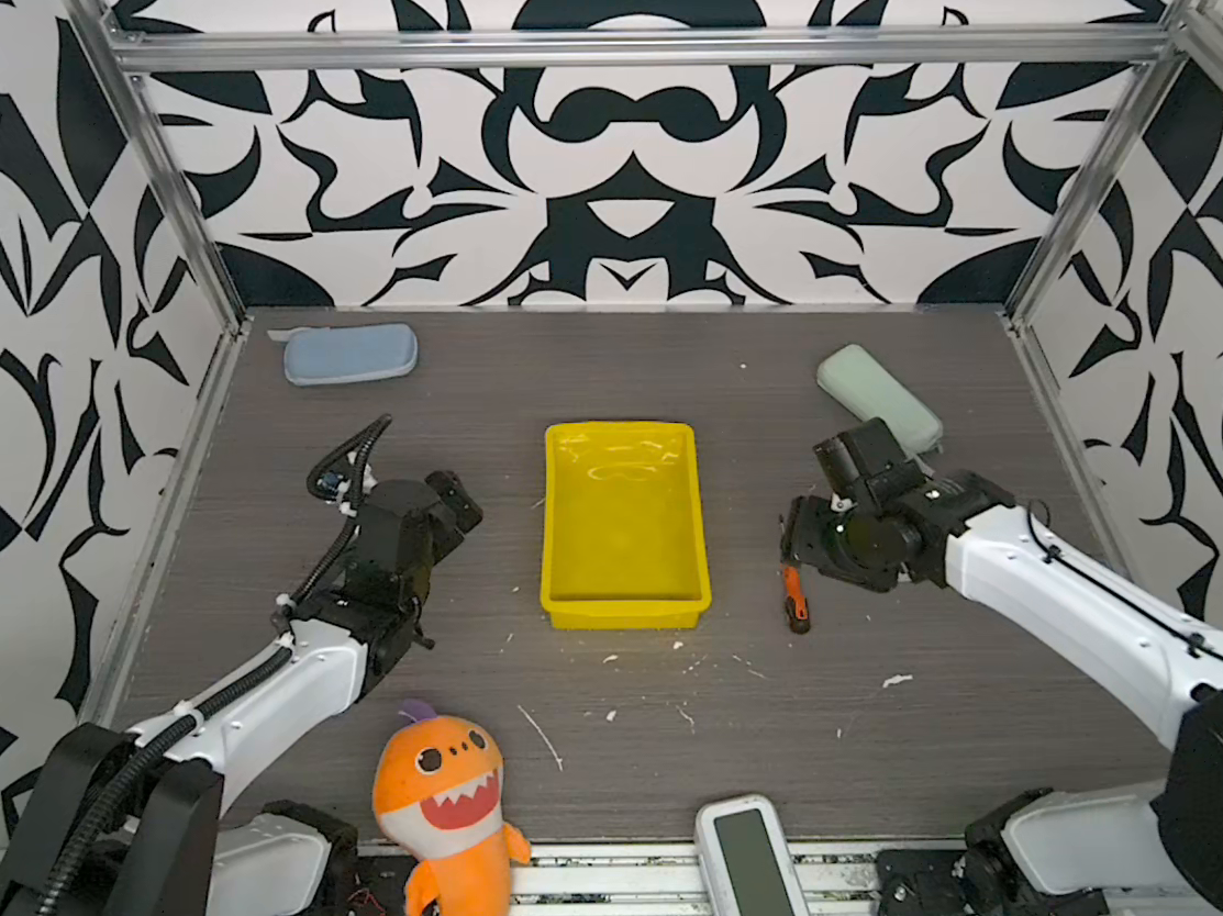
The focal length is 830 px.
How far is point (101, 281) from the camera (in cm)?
96.9
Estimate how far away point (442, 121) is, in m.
1.044
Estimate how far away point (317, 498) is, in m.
0.758
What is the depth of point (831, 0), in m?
0.933
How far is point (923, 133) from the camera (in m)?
1.061
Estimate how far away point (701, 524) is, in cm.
92.1
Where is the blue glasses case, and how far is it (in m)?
(348, 353), 1.146 m
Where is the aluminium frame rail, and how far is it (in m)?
(123, 49), 0.939 m
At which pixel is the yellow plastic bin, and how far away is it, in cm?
(624, 545), 99.3 cm
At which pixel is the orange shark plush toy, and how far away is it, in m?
(438, 786), 0.738 m
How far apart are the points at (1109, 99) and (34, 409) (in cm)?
127.2
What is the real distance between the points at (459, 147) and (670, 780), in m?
0.788
